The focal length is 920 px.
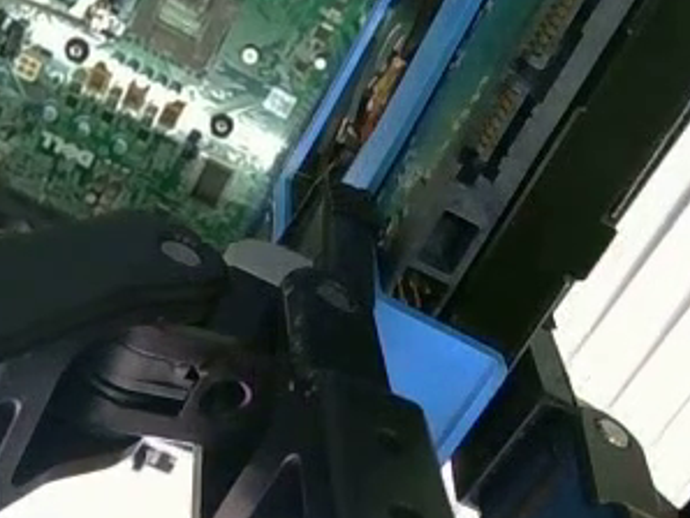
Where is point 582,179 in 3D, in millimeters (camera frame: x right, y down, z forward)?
(32, -11, 123)

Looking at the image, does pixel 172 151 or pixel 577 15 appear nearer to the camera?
pixel 577 15

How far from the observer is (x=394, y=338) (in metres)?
0.121

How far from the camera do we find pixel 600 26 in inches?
4.60

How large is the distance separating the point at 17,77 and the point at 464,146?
1.188 feet

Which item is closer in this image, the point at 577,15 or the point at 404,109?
the point at 577,15

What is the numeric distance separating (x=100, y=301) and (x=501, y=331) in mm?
59

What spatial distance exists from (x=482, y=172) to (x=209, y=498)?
0.057 meters

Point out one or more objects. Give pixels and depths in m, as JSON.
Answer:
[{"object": "disk", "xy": [554, 84], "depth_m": 0.121}]

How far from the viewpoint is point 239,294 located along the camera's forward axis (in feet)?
0.384

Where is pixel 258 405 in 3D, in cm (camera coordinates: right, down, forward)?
(-1.0, 1.8, 10.9)

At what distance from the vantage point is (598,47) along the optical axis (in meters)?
0.118

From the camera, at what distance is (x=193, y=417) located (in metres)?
0.107

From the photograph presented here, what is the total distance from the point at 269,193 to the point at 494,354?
0.350 m

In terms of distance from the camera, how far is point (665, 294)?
519 millimetres

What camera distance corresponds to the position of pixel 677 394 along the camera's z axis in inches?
21.47

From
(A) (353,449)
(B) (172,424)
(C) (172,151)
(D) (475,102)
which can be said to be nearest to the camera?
(A) (353,449)

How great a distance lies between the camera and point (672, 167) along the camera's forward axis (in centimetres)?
49.0
